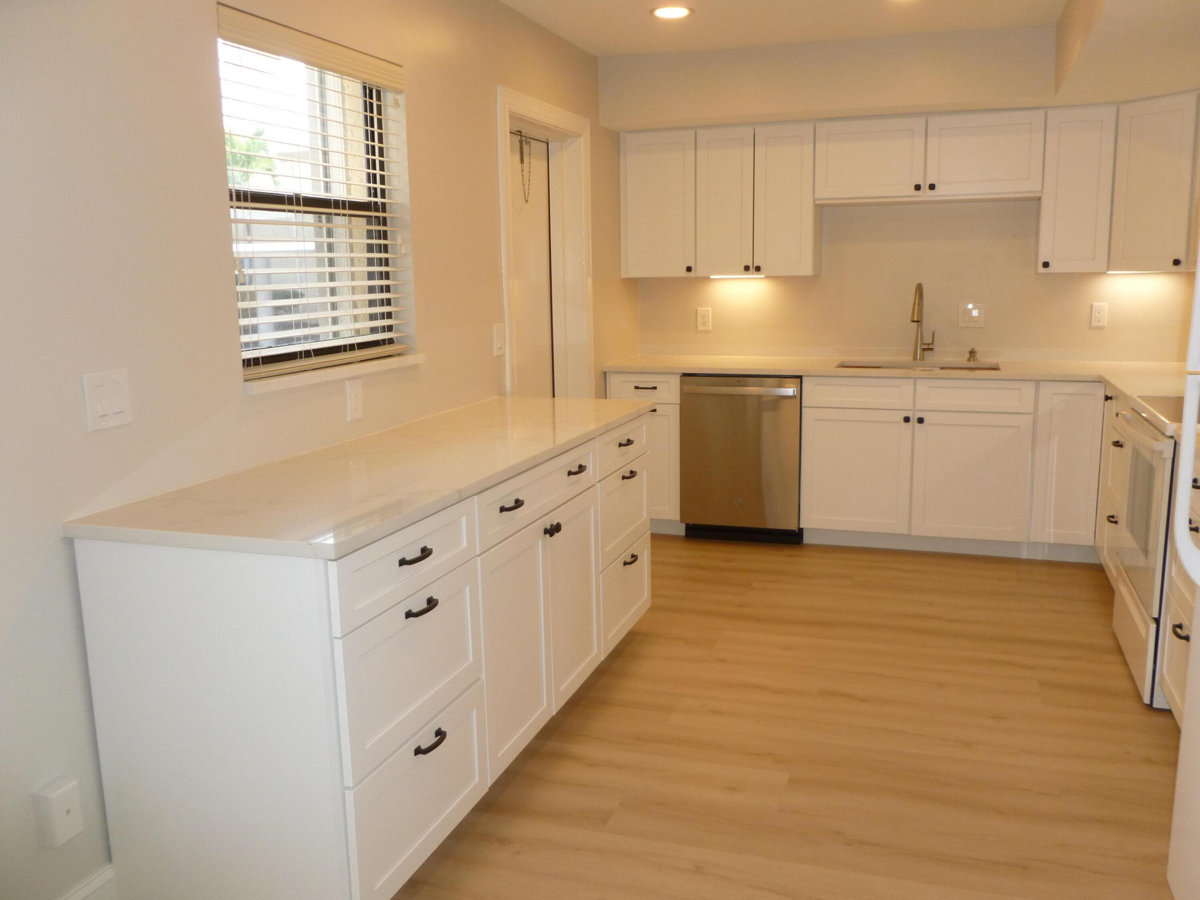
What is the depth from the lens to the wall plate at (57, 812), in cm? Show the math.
Opposite edges: (53, 780), (64, 843)
Physical size across the line of sight ~ 12.8 cm
Size in pixels = sqrt((64 - 53)**2 + (843 - 780)**2) = 64 px
Focal length ~ 970 px
Depth = focal length * physical size / size in pixels = 970 * 12.8 / 64 = 194.0 cm
